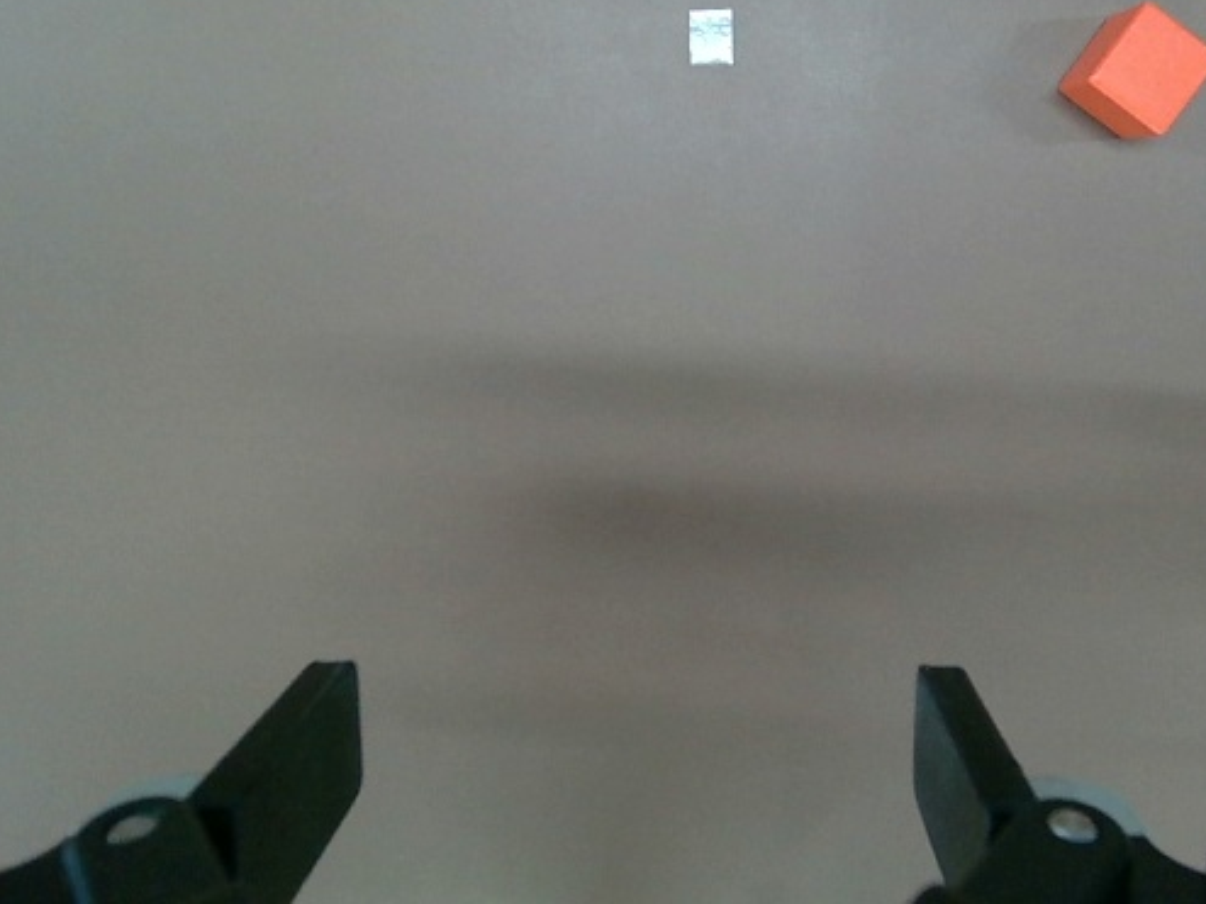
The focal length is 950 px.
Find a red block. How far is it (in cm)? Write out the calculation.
Location: (1143, 64)
Opposite edges: (1094, 39), (1185, 105)
Size in pixels = √((1185 − 1094)² + (105 − 39)²) = 112 px
Actual size ≈ 5.8 cm
Depth = focal length × actual size ÷ size in pixels = 950 × 5.8 ÷ 112 = 49.2 cm
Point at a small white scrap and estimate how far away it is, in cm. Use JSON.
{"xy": [710, 28], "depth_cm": 52.6}
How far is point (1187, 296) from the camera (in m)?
0.54
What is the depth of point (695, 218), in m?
0.54
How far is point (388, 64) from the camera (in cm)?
53.4
